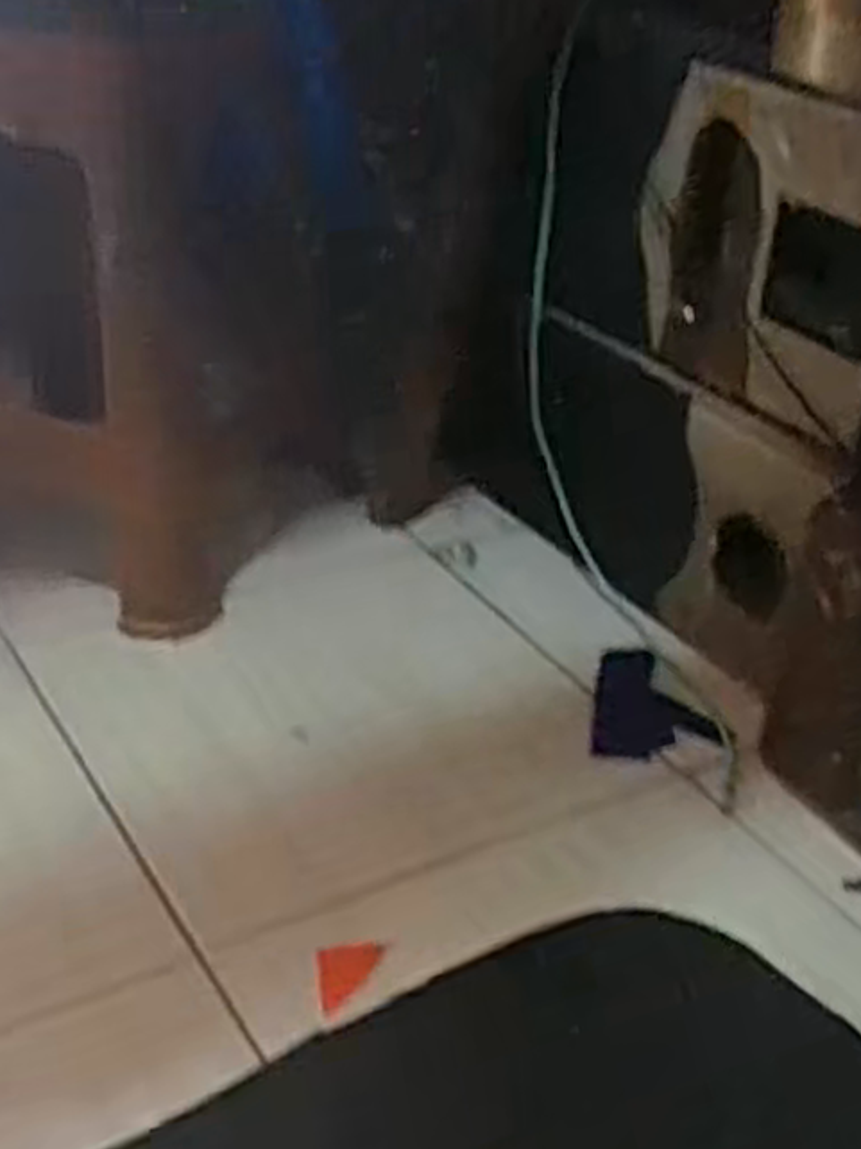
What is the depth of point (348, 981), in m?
0.857
